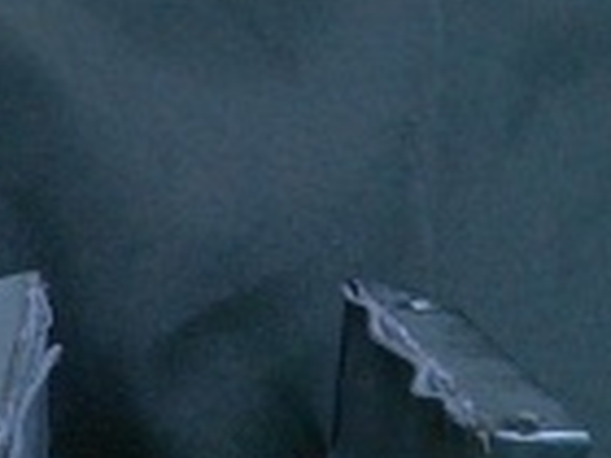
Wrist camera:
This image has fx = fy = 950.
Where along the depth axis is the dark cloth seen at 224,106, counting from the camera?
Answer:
15.6 centimetres
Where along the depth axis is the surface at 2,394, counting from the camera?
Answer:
7.8 centimetres
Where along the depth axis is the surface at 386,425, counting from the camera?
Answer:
9.9 centimetres
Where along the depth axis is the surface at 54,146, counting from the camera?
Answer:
13.3 centimetres
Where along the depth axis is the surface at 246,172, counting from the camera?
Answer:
14.6 centimetres
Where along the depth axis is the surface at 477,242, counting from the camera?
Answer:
16.8 centimetres
